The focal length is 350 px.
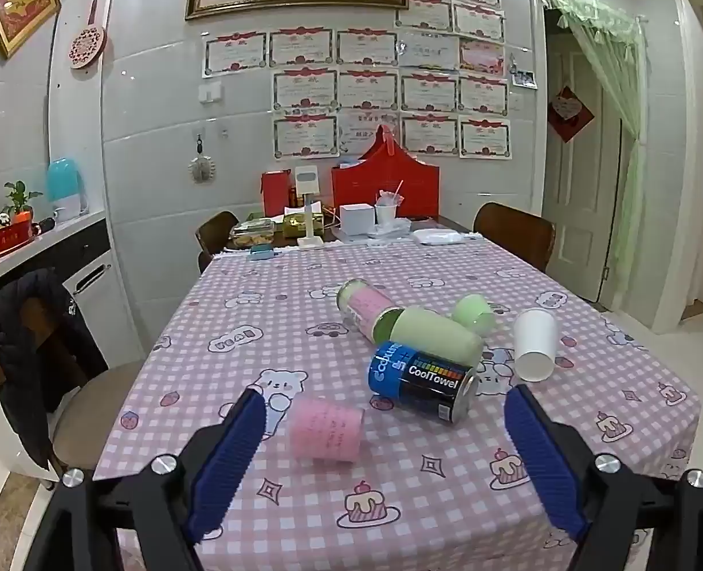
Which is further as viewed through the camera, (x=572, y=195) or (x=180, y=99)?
(x=572, y=195)

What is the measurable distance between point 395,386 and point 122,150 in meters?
1.579

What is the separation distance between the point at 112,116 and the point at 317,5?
40.14 inches

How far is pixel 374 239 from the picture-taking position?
105.0 cm

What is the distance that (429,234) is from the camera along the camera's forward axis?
1018 mm

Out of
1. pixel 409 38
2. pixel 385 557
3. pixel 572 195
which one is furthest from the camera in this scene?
pixel 572 195

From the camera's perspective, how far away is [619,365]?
410 millimetres

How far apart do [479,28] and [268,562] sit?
1.888 meters

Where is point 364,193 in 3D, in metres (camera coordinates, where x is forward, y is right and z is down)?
(1.302, 0.044, -0.348)

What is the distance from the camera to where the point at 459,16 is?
122.7 cm

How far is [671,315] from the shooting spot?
1636mm

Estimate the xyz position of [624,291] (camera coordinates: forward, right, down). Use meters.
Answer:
(1.935, 1.898, 0.028)

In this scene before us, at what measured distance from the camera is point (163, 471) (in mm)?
69

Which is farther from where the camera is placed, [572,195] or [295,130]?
[572,195]

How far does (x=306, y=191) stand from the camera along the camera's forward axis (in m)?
0.969

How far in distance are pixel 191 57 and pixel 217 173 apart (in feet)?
1.820

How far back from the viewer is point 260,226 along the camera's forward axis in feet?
3.555

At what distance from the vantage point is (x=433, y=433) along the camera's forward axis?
0.349 meters

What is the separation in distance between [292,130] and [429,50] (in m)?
0.709

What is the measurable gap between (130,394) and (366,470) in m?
0.341

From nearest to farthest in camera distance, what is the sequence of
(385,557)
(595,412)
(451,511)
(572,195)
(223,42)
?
(385,557) < (451,511) < (595,412) < (223,42) < (572,195)

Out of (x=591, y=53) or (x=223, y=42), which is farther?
(x=591, y=53)

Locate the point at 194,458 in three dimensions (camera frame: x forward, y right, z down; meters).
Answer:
(0.076, -0.041, 0.043)
